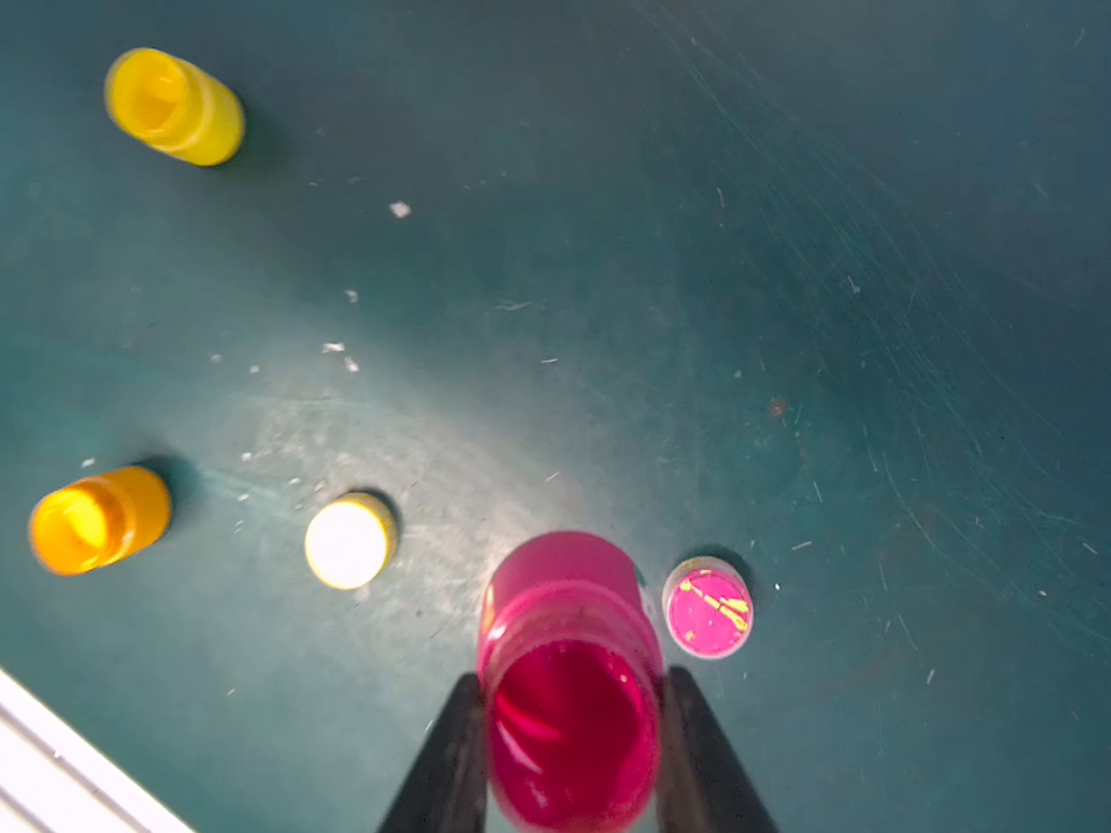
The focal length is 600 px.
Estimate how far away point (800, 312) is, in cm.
23.4
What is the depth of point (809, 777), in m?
0.242
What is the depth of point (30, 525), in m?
0.266
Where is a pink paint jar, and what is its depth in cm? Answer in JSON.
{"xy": [568, 656], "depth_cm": 8.3}
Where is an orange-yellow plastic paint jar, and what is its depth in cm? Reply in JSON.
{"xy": [96, 522], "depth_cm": 22.6}
